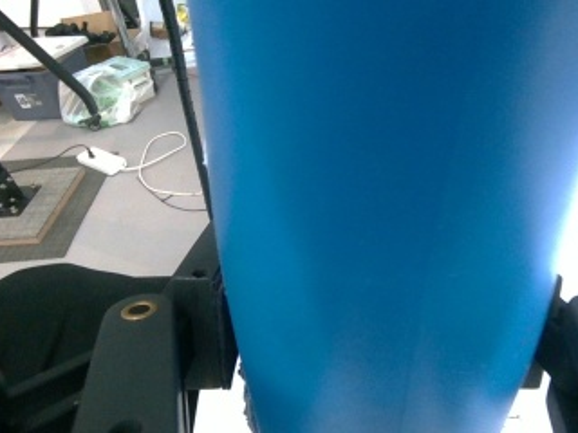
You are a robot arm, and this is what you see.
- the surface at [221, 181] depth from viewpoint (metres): 0.06
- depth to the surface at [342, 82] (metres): 0.04
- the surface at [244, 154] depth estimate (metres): 0.05
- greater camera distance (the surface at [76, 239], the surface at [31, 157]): surface at [31, 157]
